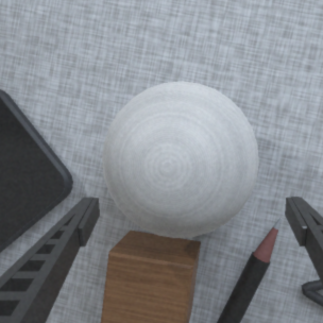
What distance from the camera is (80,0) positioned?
0.21 m

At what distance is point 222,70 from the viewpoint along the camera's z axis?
0.639 feet

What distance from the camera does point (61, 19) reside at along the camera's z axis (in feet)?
0.68

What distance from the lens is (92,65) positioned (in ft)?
0.68

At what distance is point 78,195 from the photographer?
21.6 cm

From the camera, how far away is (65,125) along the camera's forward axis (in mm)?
214

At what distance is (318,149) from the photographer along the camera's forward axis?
18.9 centimetres

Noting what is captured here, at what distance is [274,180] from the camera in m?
0.20
